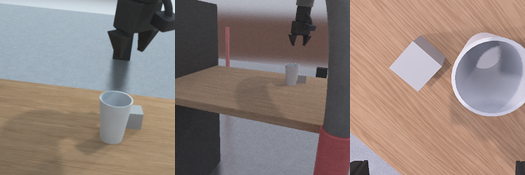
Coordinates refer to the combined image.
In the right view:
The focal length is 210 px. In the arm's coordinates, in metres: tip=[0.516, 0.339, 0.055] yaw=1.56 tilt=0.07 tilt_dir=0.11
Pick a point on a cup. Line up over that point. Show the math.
Cup: pixel (493, 75)
Going straight down, the gripper lands at: (454, 88)
Gap right in the image ~ 0.042 m
Gap up in the image ~ -0.015 m (as if seen from straight overhead; perspective puts the point's pixel above the landing spot)
Image right, in the arm's axes = (cos(yaw), sin(yaw)) = (cos(1.56), sin(1.56)) = (0.011, 1.000)
Image up, in the arm's axes = (-sin(yaw), cos(yaw)) = (-1.000, 0.011)
Move = gap right * image right + gap up * image up = 0.042 * (0.011, 1.000) + (-0.015) * (-1.000, 0.011) = (0.015, 0.042) m
New position = tip + move = (0.516, 0.339) + (0.015, 0.042) = (0.531, 0.381) m
Distance to move = sqrt(0.015**2 + 0.042**2) = 0.045 m
Lined up before moving (within 0.02 m)? 0.045 >= 0.02, so no
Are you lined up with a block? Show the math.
Block: pixel (418, 63)
Going straight down, the gripper lands at: (454, 88)
Gap right in the image ~ -0.041 m
Gap up in the image ~ 0.005 m
Image right, in the arm's axes = (cos(yaw), sin(yaw)) = (cos(1.56), sin(1.56)) = (0.011, 1.000)
Image up, in the arm's axes = (-sin(yaw), cos(yaw)) = (-1.000, 0.011)
Move = gap right * image right + gap up * image up = -0.041 * (0.011, 1.000) + 0.005 * (-1.000, 0.011) = (-0.005, -0.041) m
New position = tip + move = (0.516, 0.339) + (-0.005, -0.041) = (0.511, 0.298) m
Distance to move = sqrt((-0.005)**2 + (-0.041)**2) = 0.041 m
Lined up (within 0.02 m)? 0.041 >= 0.02, so no
